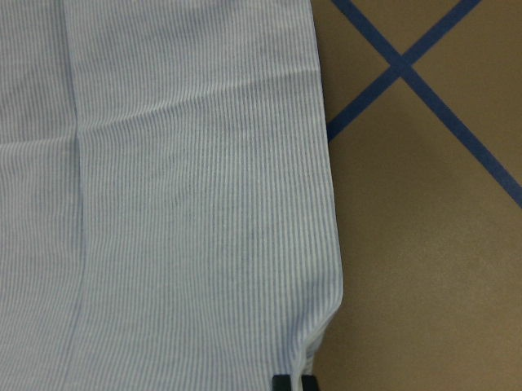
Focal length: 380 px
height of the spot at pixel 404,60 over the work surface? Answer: 0.0 inches
